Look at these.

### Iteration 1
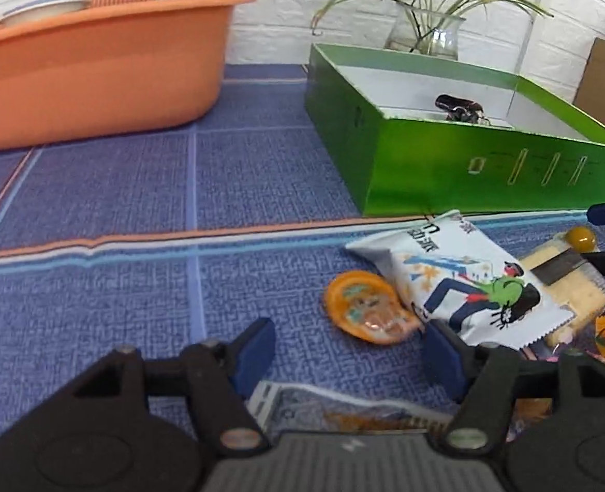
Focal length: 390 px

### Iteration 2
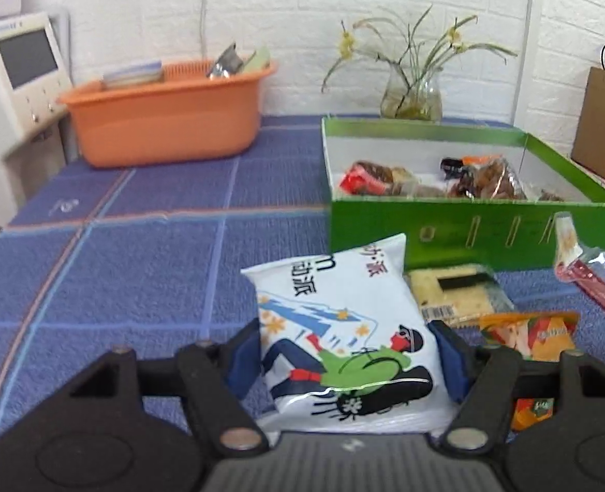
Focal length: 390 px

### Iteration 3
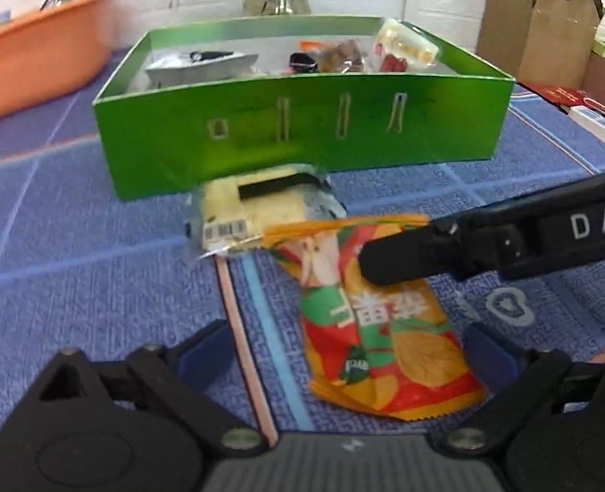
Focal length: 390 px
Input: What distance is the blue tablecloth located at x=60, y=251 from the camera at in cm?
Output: Roughly 19.9 cm from the viewpoint.
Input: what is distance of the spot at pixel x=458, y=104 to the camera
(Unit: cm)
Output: 23.3 cm from the camera.
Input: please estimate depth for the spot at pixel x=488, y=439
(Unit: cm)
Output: Its depth is about 5.5 cm.
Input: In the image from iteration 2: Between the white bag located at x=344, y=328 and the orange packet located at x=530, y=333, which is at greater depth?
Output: The orange packet, it's more distant.
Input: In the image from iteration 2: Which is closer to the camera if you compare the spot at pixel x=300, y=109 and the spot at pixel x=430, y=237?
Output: the spot at pixel x=430, y=237
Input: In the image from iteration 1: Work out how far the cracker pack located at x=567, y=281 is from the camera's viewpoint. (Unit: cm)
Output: The cracker pack located at x=567, y=281 sits about 18.6 cm away.
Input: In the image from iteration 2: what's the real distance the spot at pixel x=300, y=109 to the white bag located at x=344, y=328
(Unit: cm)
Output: 66.8 cm or so.
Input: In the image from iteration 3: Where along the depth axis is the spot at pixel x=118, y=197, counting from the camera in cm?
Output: Roughly 23.5 cm from the viewpoint.
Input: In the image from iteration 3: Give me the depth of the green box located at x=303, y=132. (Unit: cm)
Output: Maybe 22.7 cm.
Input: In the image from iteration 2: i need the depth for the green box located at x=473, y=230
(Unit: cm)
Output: Roughly 27.7 cm.
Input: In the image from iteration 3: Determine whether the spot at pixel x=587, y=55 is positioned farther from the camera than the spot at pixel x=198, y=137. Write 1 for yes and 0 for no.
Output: 1
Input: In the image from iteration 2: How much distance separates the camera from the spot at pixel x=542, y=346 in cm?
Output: The spot at pixel x=542, y=346 sits about 19.5 cm away.
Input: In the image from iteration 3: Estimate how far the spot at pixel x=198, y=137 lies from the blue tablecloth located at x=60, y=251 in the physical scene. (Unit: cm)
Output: 10.9 cm or so.
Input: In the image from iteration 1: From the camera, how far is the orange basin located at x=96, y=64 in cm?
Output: That's 24.7 cm.
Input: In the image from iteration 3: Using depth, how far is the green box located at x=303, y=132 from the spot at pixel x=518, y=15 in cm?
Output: Around 70.8 cm.
